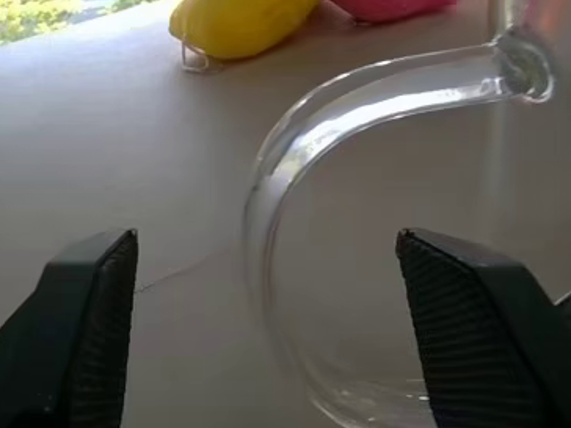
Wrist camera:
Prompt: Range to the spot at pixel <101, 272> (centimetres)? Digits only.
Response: 7.8

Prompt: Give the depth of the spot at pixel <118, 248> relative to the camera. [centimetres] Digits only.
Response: 8.8

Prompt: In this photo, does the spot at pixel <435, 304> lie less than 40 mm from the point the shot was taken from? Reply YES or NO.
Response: NO.

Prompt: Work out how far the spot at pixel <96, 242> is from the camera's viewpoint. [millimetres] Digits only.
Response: 89

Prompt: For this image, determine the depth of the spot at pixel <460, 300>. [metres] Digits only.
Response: 0.084

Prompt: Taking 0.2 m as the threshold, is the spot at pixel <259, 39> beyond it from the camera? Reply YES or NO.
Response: YES.

